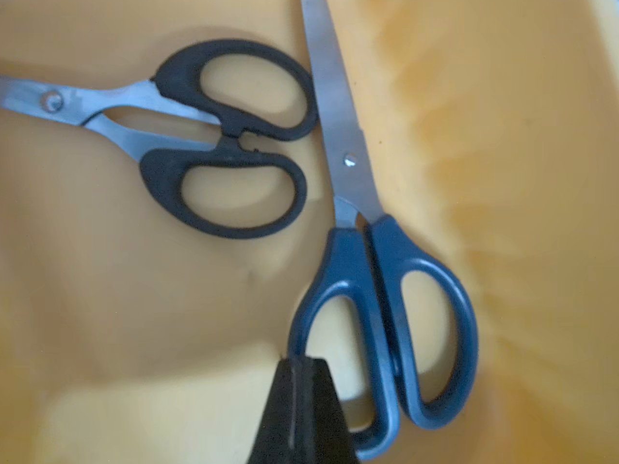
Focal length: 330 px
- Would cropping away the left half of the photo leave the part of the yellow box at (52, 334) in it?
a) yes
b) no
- b
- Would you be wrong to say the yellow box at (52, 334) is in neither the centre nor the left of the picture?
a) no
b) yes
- b
